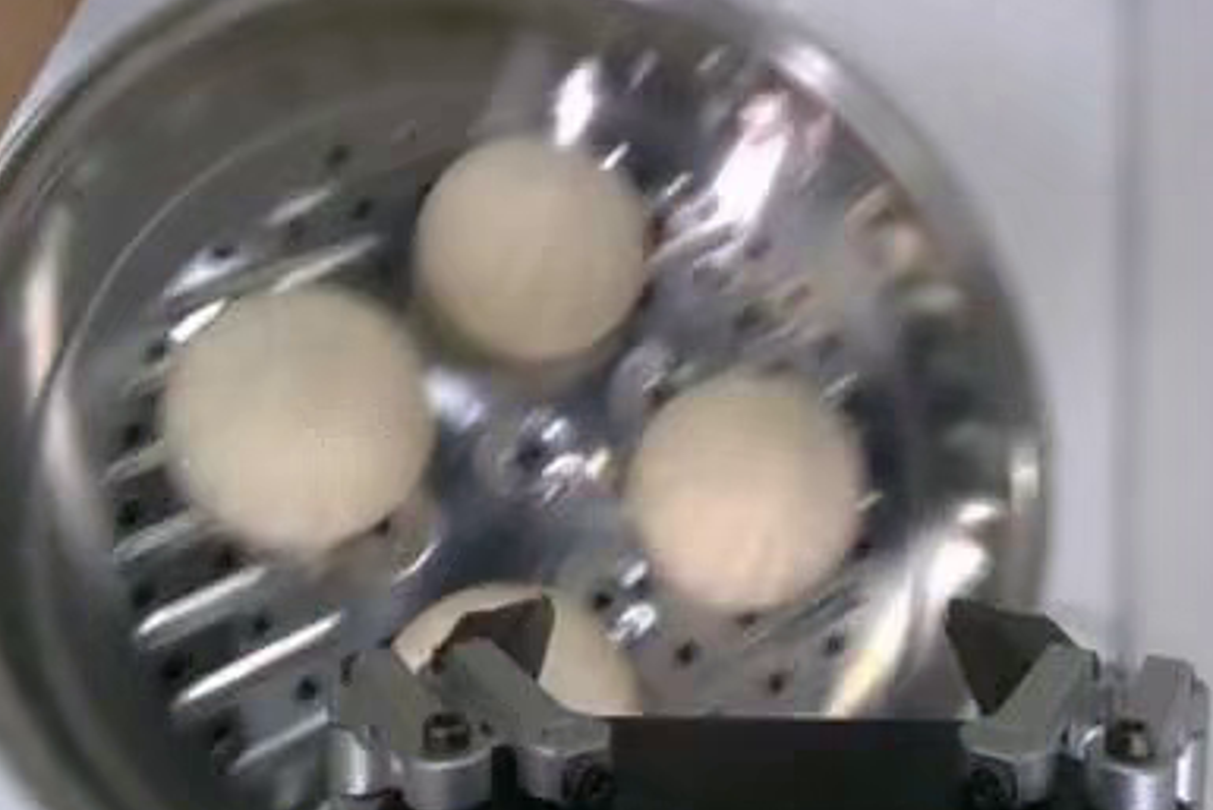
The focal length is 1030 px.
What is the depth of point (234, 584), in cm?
30.3
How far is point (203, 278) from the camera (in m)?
0.331
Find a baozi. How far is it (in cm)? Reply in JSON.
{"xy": [748, 490], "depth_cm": 30.5}
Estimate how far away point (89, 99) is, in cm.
27.1
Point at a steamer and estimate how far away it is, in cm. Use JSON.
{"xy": [1, 392], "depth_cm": 26.7}
